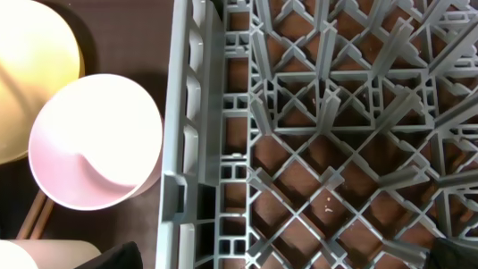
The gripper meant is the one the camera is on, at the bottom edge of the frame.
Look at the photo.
Input: The yellow plate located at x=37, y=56: left or right of the hand?
Output: left
Input: tcp to the yellow plate along the approach axis, how far
Output: 10.3 inches
Input: On the wrist camera, does the arm need to shift up or down to be pointed dead at the yellow plate?
Output: up
